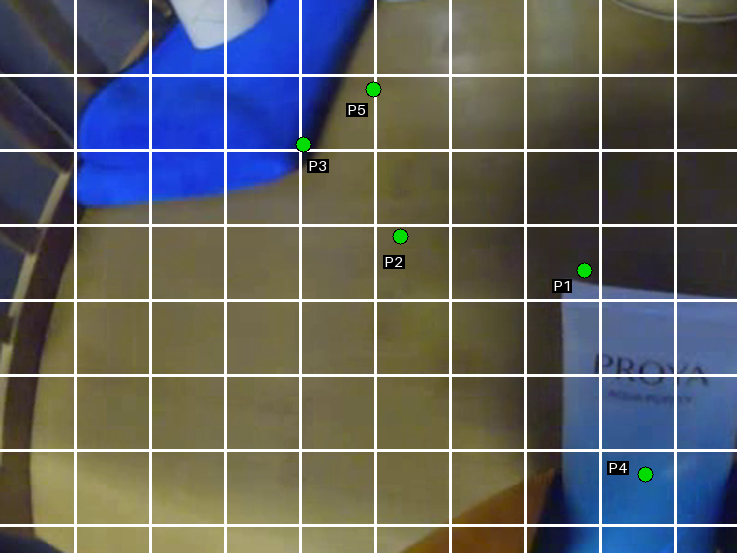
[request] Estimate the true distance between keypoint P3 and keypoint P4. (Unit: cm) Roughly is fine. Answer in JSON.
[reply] {"estimate_cm": 18}
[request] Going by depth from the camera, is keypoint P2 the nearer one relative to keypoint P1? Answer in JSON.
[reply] {"estimate": false}
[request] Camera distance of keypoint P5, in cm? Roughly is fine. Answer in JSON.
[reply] {"estimate_cm": 23}
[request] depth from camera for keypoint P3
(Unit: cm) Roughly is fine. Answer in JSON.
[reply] {"estimate_cm": 23}
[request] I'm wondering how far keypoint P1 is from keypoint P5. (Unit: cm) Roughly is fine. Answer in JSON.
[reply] {"estimate_cm": 13}
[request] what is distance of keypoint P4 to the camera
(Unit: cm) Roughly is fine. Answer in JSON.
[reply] {"estimate_cm": 11}
